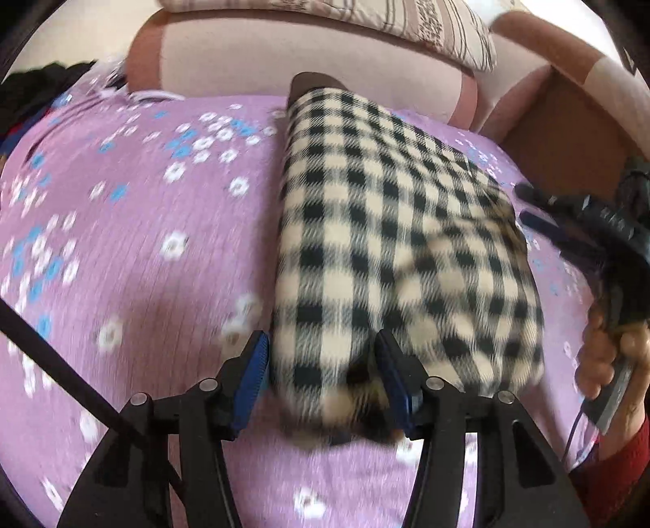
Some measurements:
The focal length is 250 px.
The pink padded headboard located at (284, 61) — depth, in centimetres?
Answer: 30.8 cm
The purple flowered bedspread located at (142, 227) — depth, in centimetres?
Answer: 17.0 cm
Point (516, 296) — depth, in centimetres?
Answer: 14.0 cm
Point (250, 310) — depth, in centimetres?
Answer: 16.0 cm
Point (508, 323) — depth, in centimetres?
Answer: 13.4 cm
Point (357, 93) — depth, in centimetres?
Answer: 37.8 cm
